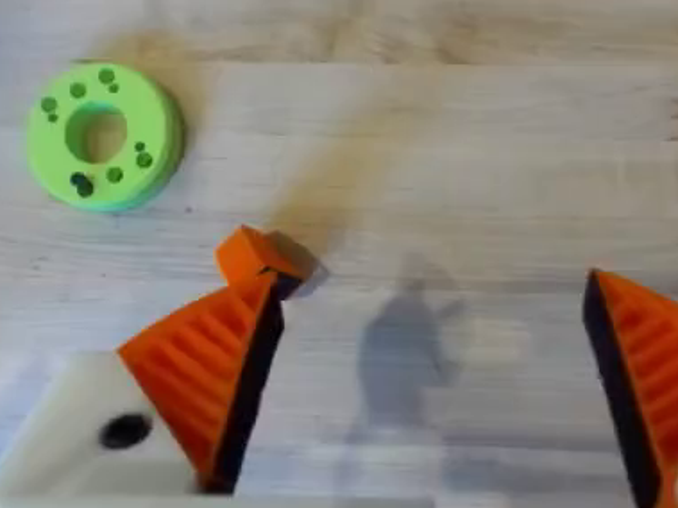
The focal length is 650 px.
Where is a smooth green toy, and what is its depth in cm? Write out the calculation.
Location: (97, 88)
Endpoints: (27, 136), (181, 136)
Apparent span = 181 - 27 = 154 px
Real span ≈ 9.0 cm
Depth = focal length · real span / apparent span = 650 · 9.0 / 154 = 38.0 cm
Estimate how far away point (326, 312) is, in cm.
38.7
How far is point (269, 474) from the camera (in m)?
0.378
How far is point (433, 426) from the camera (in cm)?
37.7
